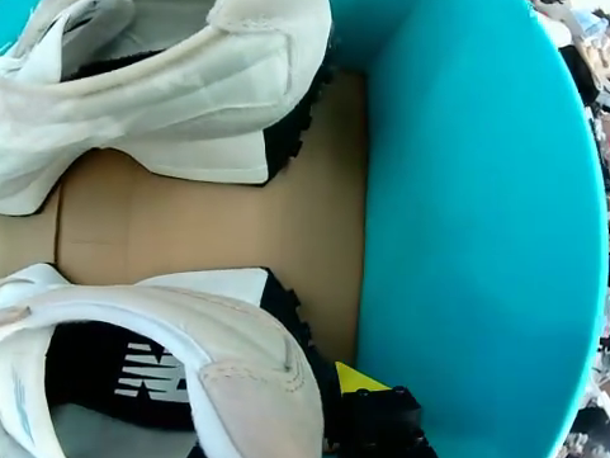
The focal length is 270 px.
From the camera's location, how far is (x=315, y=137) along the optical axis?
16.1cm

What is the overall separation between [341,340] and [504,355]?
11.1 cm

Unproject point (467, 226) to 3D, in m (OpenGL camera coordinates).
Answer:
(0.053, 0.002, -0.077)

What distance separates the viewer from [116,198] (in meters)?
0.135

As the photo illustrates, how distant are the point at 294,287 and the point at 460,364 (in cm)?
10.0

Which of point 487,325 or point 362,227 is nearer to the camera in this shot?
point 487,325

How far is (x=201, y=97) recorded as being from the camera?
76 millimetres

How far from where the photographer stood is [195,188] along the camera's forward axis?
0.475 feet

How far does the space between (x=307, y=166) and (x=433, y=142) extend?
0.258 ft

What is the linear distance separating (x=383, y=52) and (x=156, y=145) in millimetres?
147

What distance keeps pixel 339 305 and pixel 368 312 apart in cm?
1.8

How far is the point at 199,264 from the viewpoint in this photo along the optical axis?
141 mm

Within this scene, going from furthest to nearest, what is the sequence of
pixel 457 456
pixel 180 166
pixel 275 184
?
pixel 275 184 > pixel 180 166 > pixel 457 456

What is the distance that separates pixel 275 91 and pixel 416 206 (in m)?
0.074

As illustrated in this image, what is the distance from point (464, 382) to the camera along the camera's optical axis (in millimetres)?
64

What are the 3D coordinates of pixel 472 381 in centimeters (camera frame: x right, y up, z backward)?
(5.2, -4.5, -6.1)

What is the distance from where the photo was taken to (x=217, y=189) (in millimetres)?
147

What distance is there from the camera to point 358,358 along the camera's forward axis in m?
0.149

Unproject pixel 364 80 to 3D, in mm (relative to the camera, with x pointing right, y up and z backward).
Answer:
(42, 111, -173)

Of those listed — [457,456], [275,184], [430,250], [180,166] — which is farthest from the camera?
[275,184]

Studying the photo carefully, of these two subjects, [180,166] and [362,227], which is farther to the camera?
[362,227]

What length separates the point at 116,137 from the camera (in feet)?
0.278

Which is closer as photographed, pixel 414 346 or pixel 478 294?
pixel 478 294
